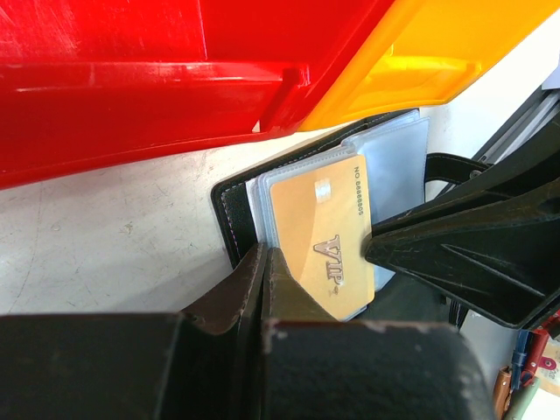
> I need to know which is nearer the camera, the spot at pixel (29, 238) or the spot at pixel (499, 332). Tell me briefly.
the spot at pixel (29, 238)
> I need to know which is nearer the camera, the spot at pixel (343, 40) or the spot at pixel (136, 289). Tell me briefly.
the spot at pixel (343, 40)
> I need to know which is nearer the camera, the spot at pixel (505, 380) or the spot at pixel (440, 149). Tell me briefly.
the spot at pixel (440, 149)
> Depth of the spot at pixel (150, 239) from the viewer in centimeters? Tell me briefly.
Around 12.0 centimeters.
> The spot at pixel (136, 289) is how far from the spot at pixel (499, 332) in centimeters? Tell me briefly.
Approximately 54.6 centimeters.
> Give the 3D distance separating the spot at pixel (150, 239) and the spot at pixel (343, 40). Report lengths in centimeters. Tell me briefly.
About 8.7 centimeters.
